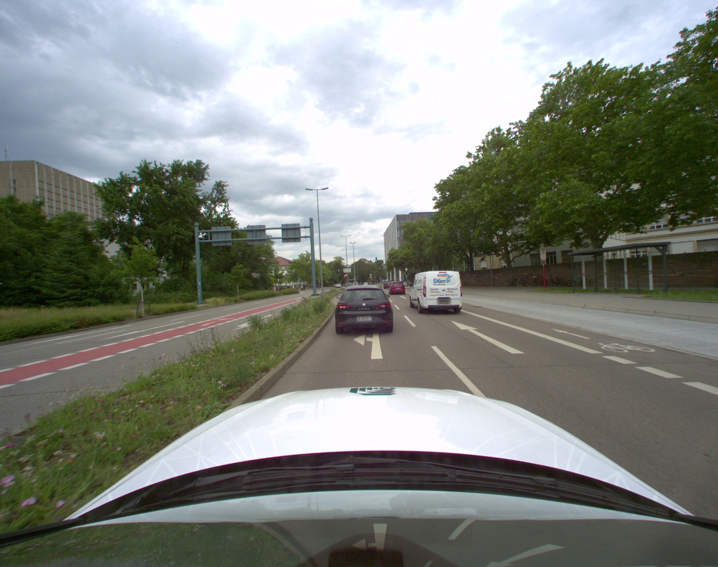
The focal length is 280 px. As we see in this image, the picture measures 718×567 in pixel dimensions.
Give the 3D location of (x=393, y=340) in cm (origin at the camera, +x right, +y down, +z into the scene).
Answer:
(92, 147, 722)

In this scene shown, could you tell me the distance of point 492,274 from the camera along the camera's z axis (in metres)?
34.9

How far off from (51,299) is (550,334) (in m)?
39.3

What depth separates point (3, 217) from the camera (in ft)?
95.2

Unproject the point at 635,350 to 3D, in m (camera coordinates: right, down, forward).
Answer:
(5.67, 1.34, 5.50)

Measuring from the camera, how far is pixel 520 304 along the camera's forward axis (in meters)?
15.2

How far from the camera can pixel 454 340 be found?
698cm

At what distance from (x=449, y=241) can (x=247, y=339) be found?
30.8 metres

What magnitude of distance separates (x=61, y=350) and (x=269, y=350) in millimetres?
8795

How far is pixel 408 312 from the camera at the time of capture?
13635mm

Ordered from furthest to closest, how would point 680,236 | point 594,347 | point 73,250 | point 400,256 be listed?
1. point 400,256
2. point 680,236
3. point 73,250
4. point 594,347

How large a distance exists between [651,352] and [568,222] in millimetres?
15806

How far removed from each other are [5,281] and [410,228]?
204 feet

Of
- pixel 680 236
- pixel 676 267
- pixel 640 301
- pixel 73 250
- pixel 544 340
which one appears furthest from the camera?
pixel 680 236

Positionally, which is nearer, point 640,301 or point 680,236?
point 640,301

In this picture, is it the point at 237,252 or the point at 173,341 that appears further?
the point at 237,252

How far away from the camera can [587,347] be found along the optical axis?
592cm

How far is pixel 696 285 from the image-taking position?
17424 millimetres

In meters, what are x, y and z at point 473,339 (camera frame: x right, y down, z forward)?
(2.94, 1.41, 7.06)

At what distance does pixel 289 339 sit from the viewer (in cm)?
692

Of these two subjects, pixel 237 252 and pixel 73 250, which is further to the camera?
pixel 237 252

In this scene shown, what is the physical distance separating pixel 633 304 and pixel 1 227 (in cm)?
4594

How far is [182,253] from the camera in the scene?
3816 cm
